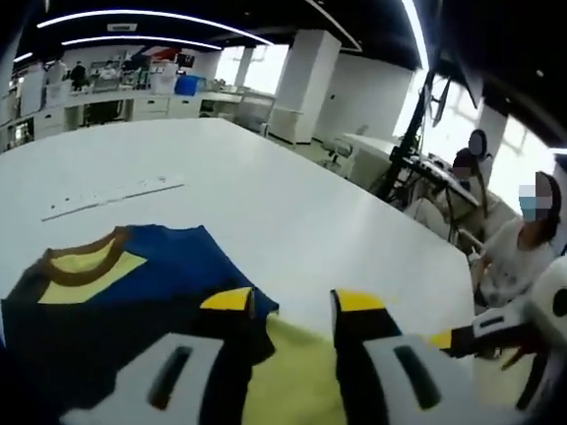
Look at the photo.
I need to know which is nearer the camera, point (433, 261) or point (237, 269).
point (237, 269)
Length of the straight line joining point (209, 343) and the big white table at (262, 199)?
about 332mm
What is the depth value of point (209, 343)?
about 64mm
